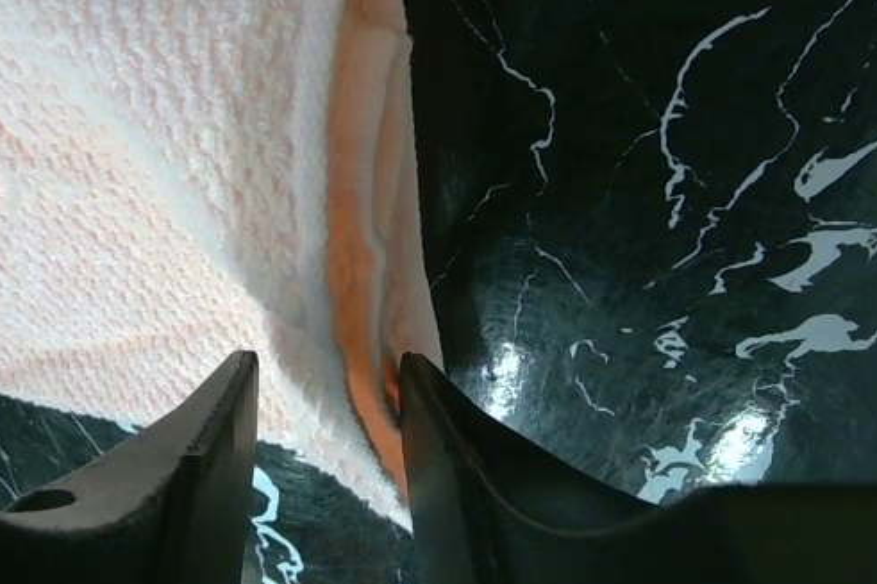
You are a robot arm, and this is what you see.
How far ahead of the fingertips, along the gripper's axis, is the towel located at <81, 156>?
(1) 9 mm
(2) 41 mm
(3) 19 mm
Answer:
2
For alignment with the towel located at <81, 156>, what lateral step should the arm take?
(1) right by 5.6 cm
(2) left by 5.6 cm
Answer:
2
